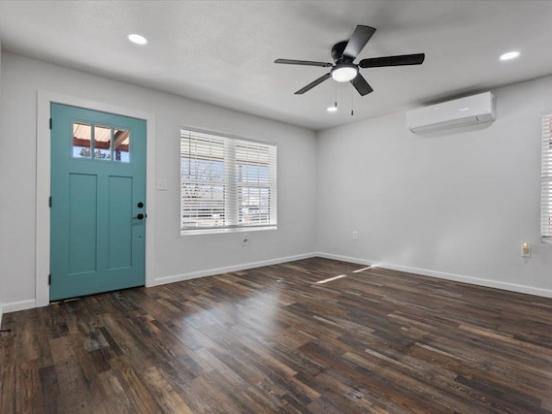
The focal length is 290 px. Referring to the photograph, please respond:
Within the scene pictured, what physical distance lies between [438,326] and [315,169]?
13.1 feet

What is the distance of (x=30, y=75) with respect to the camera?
3085 mm

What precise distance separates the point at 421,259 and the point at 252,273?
2619 mm

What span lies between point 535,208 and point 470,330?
6.49 feet

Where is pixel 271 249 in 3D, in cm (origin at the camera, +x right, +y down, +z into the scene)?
(-8, 77, 523)

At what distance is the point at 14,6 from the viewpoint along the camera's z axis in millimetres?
2277

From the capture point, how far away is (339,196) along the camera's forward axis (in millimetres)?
5610

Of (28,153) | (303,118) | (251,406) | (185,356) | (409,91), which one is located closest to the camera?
(251,406)

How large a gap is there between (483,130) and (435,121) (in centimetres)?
60

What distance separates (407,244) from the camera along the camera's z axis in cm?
457

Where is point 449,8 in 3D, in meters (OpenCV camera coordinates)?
(1.34, -1.54, 2.20)

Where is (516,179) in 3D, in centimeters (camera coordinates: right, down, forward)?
(299, -34, 352)

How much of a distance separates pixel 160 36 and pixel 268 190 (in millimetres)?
3060

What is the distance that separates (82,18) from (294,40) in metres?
1.76

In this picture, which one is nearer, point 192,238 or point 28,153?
point 28,153

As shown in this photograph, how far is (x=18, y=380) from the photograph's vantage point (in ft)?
6.00

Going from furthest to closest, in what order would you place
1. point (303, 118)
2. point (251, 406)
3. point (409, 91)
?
point (303, 118) > point (409, 91) > point (251, 406)

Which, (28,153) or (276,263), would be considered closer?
(28,153)

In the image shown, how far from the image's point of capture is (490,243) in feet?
12.2

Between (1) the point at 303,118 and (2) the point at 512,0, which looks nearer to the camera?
(2) the point at 512,0

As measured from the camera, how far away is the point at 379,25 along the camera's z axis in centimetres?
245

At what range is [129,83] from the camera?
3.71 metres

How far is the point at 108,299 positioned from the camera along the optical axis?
335 cm
